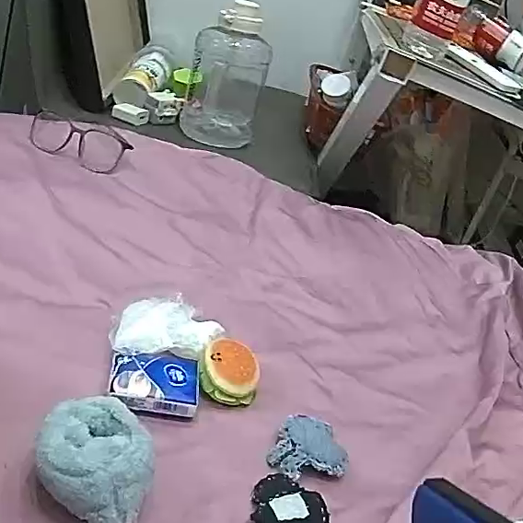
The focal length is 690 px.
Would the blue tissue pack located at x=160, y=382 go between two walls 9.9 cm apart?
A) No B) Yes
B
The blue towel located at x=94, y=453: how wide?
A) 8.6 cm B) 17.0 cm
A
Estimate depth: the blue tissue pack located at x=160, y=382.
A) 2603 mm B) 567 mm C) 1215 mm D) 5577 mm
B
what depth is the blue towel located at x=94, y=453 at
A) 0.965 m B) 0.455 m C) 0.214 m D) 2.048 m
B
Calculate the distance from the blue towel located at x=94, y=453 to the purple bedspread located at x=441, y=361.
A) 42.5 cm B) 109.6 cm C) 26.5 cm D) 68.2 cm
A
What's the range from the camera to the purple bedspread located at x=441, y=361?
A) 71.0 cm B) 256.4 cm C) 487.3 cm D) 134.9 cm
A
